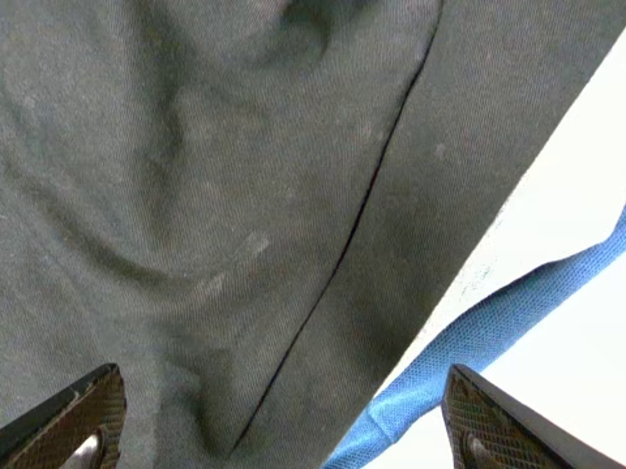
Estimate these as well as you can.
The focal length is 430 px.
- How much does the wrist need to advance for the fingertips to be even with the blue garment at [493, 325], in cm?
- I'd say 3.8 centimeters.
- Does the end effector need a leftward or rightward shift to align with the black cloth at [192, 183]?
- Going by the photo, left.
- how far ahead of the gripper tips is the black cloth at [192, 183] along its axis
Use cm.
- Approximately 3.9 centimeters.
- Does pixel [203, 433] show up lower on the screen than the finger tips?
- Yes.
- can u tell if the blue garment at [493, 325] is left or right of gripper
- The answer is right.
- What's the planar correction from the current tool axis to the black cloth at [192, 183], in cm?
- You'd move 2.5 centimeters left and 3.4 centimeters up.
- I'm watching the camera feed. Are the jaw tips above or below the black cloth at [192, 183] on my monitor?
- The jaw tips appear below the black cloth at [192, 183] in the camera image.
